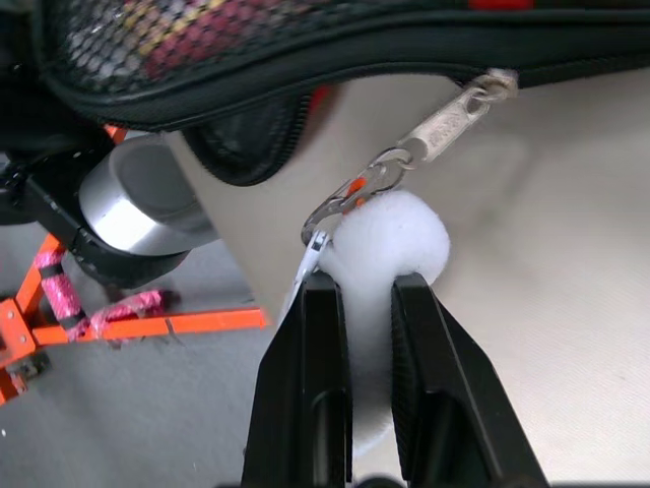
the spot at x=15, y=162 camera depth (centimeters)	26.8
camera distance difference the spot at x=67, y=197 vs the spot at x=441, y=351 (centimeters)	21.1
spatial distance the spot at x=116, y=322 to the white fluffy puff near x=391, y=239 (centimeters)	105.4
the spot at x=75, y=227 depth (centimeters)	27.4
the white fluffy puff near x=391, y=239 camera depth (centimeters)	8.7
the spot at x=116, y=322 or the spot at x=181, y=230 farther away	spot at x=116, y=322
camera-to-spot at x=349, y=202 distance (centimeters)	9.7
